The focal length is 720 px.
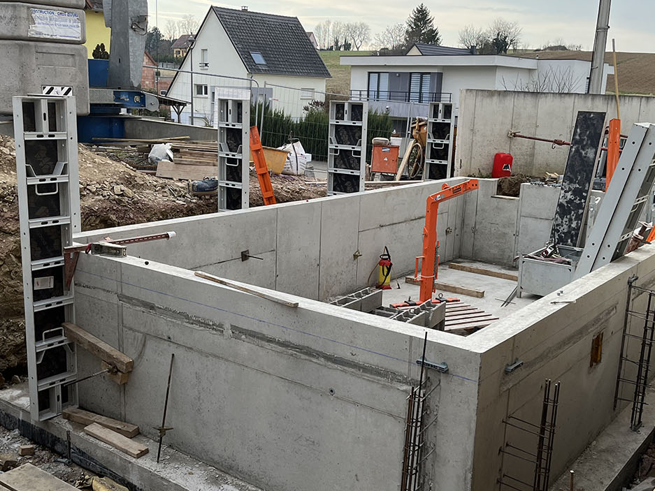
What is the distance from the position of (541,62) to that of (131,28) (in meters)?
32.0

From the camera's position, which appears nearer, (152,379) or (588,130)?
(152,379)

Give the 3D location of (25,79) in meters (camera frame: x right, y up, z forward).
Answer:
(-5.94, 3.27, 14.27)

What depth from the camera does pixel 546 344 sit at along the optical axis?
22.9 feet

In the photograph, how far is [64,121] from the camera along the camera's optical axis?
27.9 feet

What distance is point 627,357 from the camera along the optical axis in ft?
31.3

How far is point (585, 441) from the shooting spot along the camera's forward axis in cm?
851

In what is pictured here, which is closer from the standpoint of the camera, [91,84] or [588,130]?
[588,130]

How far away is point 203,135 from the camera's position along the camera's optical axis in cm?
1916

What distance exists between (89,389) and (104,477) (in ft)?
4.38

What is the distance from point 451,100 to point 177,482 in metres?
32.6

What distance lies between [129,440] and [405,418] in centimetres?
373

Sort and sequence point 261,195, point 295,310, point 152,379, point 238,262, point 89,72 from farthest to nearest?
point 89,72
point 261,195
point 238,262
point 152,379
point 295,310

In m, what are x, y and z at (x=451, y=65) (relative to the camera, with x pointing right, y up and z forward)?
(7.05, 10.21, 41.10)

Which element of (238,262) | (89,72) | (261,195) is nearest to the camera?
(238,262)

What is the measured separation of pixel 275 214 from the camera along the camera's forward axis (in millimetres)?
11999

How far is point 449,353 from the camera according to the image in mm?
6005

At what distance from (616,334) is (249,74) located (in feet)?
108

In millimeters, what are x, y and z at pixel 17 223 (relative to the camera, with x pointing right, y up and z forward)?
(-4785, 334, 11159)

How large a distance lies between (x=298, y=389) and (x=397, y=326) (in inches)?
50.4

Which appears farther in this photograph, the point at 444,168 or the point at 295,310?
the point at 444,168

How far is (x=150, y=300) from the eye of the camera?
8.27 m

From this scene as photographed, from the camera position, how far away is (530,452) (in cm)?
696
